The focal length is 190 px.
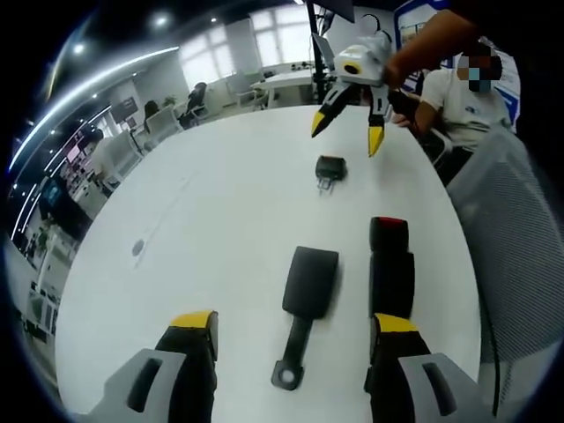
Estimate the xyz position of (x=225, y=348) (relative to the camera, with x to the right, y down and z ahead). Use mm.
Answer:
(-74, 138, 169)

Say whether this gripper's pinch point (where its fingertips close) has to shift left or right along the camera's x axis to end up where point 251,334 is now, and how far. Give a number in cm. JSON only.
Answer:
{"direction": "left", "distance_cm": 4.6}

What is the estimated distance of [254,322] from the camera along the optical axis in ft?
0.611

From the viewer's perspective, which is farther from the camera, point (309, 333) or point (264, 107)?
point (264, 107)

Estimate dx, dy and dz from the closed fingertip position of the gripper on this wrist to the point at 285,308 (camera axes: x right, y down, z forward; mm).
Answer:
(-8, 24, 59)

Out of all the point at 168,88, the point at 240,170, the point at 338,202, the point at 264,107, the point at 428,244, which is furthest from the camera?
the point at 168,88

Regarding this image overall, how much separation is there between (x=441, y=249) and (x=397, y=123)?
45.0cm

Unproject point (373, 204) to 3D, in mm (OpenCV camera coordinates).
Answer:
(128, -34, 267)

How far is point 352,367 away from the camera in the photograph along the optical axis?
0.140 m

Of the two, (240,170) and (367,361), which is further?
(240,170)

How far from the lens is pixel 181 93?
137.40 inches

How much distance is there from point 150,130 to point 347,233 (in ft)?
10.603

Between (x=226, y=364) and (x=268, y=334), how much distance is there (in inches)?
2.45

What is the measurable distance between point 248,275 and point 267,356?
4.07 inches

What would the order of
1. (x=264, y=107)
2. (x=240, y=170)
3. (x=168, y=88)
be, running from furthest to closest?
(x=168, y=88)
(x=264, y=107)
(x=240, y=170)

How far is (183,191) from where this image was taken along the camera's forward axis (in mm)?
380

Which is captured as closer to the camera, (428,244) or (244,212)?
(428,244)

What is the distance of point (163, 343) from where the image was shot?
6.1cm

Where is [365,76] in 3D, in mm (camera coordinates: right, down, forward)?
(118, -236, 205)

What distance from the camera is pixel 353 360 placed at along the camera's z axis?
144 mm

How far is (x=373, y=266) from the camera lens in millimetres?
181

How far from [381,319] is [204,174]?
1.475 ft

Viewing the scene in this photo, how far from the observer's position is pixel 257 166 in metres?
0.383

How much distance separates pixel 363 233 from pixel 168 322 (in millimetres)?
296

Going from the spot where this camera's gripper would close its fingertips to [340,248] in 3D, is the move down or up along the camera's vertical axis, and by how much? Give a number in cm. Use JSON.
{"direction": "up", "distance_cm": 3.1}

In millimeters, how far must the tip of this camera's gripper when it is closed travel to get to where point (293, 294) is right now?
63

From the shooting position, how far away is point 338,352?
15.3cm
